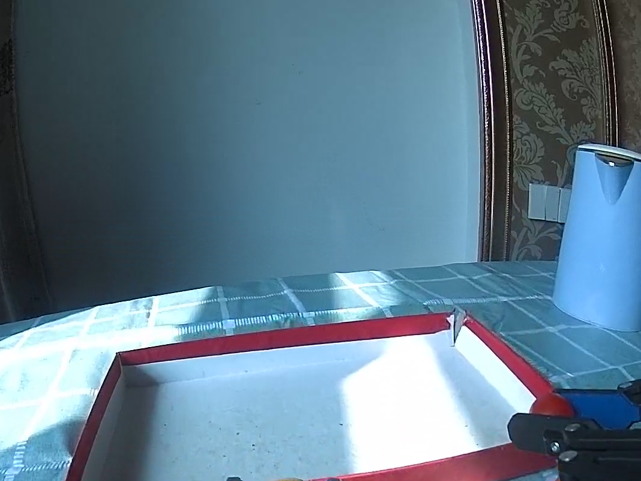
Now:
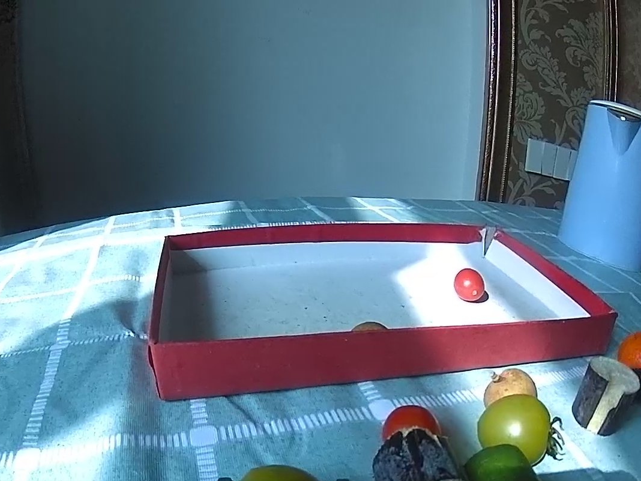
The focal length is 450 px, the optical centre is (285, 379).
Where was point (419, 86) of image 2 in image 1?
[414, 138]
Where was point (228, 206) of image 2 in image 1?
[205, 295]
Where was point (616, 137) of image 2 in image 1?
[606, 186]
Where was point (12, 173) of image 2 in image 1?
[20, 245]
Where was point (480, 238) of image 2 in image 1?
[448, 325]
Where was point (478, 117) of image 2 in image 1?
[476, 167]
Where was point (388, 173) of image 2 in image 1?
[389, 232]
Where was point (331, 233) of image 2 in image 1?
[282, 339]
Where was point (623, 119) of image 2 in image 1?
[612, 165]
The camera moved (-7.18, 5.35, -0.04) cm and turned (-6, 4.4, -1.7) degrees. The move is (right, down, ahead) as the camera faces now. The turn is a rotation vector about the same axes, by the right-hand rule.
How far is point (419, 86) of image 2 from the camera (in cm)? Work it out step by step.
Same point in image 1: (414, 138)
Lens distortion: too large to triangulate
Estimated depth ≈ 91.4 cm
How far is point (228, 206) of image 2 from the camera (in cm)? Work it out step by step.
Same point in image 1: (205, 295)
Lens distortion: too large to triangulate
Estimated depth ≈ 57.3 cm
